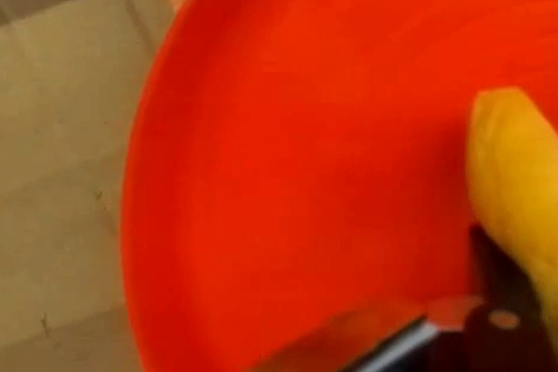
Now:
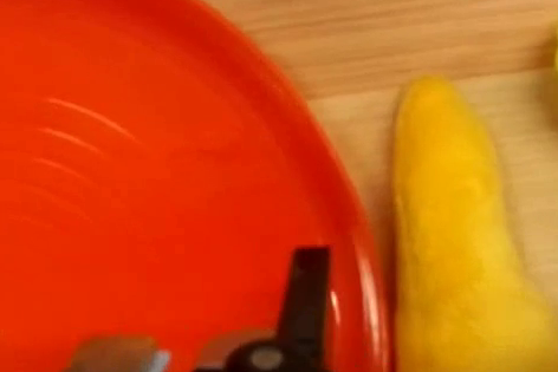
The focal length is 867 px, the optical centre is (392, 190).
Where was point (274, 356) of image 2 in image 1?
on the gripper
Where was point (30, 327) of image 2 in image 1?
out of view
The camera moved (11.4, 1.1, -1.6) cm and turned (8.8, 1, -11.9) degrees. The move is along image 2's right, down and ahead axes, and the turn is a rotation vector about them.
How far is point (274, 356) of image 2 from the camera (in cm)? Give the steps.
Same point in image 1: it moves with the camera, so can't triangulate
Depth by eye: about 11.6 cm
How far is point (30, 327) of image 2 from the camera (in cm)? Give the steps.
Same point in image 1: out of view, so can't triangulate
Depth by eye: about 20.3 cm
